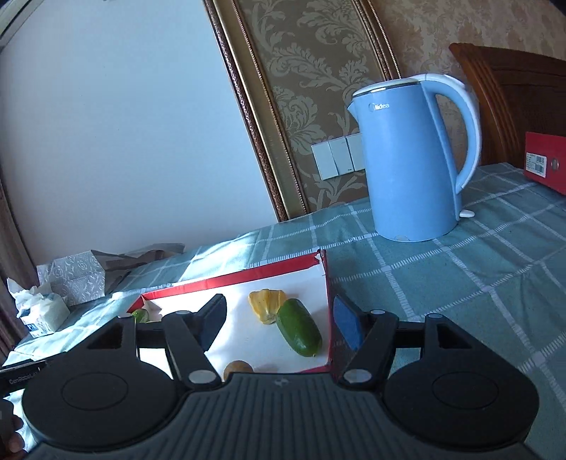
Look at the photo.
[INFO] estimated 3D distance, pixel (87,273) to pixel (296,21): 81 cm
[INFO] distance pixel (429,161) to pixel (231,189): 51 cm
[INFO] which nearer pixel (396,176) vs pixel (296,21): pixel (396,176)
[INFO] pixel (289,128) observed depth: 60 cm
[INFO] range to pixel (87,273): 52 cm
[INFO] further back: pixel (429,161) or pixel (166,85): pixel (166,85)
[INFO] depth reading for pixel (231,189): 70 cm
